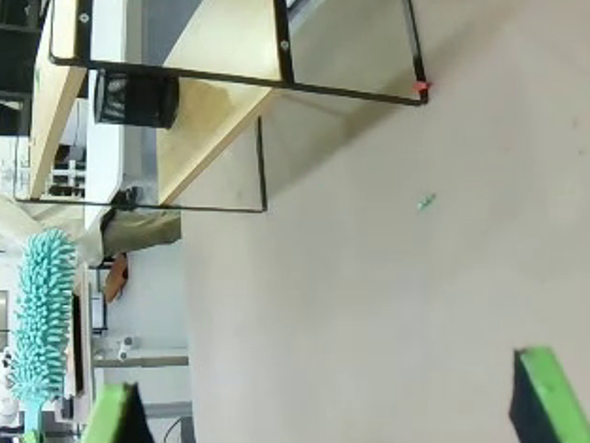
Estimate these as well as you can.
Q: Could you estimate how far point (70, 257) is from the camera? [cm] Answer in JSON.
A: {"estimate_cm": 105.4}
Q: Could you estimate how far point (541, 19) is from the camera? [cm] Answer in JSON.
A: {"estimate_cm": 51.0}
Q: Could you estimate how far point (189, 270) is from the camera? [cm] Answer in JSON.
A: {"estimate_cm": 129.3}
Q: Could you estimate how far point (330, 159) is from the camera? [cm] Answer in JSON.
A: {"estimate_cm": 82.6}
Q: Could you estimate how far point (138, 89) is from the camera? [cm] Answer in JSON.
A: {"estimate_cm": 84.4}
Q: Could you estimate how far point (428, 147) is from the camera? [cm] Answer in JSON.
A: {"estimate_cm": 64.9}
